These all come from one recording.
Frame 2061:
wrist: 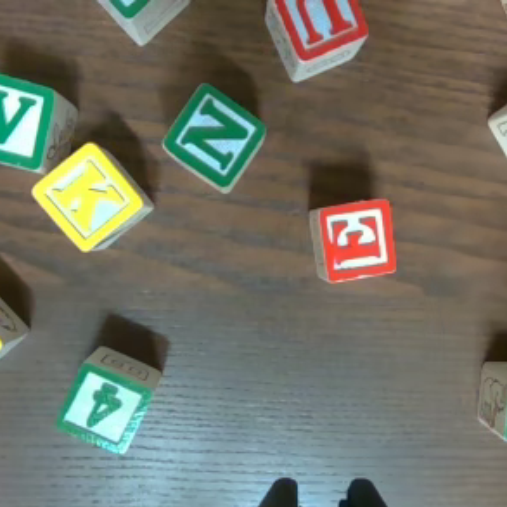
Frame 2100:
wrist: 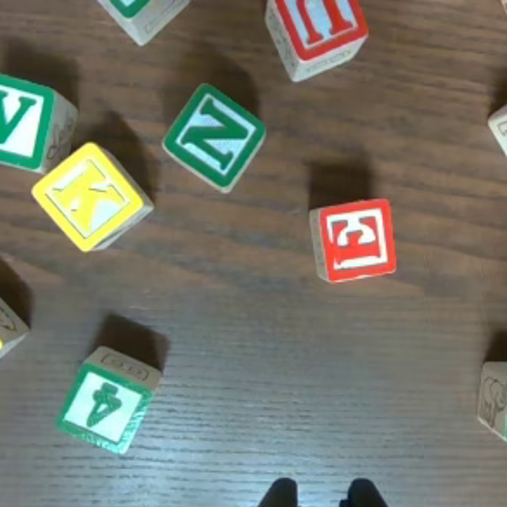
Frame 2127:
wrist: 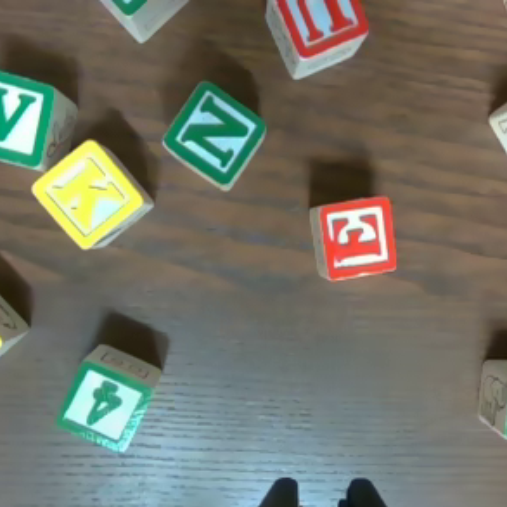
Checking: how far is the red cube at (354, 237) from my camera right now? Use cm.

22.7

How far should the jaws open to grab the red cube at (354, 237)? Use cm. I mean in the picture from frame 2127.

3.0

